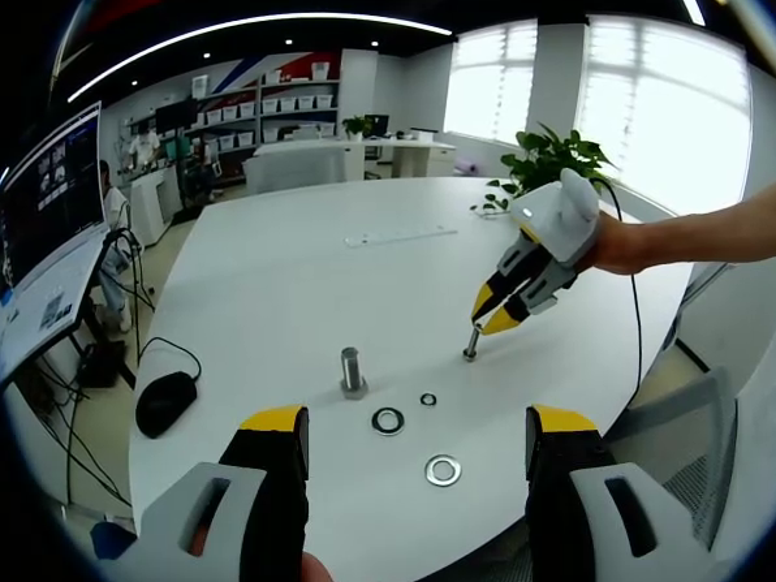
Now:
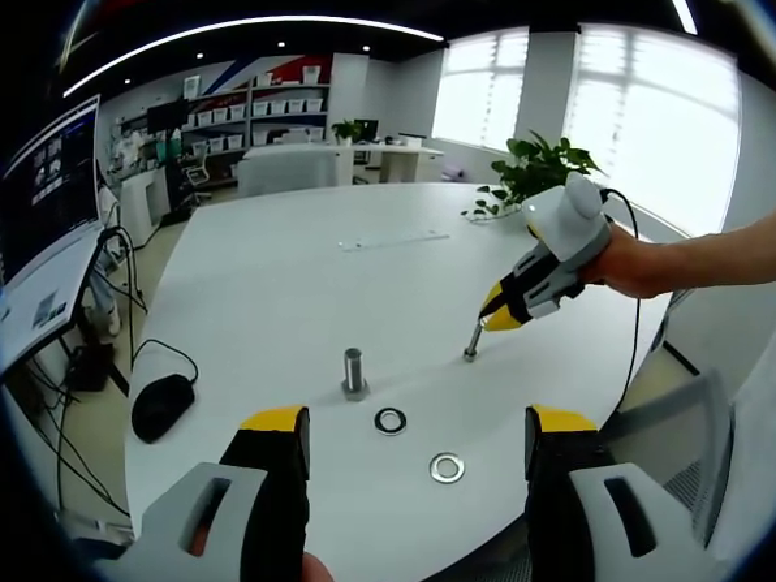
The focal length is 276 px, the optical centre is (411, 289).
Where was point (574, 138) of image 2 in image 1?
[585, 131]
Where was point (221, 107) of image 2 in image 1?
[231, 105]
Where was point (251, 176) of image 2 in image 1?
[261, 173]
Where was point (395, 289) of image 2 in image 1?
[399, 286]
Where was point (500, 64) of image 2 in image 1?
[510, 57]
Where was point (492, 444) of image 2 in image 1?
[491, 446]
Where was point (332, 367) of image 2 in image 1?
[331, 366]
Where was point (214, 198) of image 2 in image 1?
[225, 195]
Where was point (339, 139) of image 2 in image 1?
[349, 135]
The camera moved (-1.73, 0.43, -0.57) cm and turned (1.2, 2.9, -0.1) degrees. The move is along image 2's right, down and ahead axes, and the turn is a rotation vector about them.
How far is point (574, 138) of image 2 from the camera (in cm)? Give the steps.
In image 1: (585, 131)
Lens distortion: too large to triangulate
Estimated depth: about 216.9 cm
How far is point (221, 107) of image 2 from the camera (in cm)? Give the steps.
In image 1: (231, 105)
Lens distortion: too large to triangulate
Estimated depth: about 300.0 cm
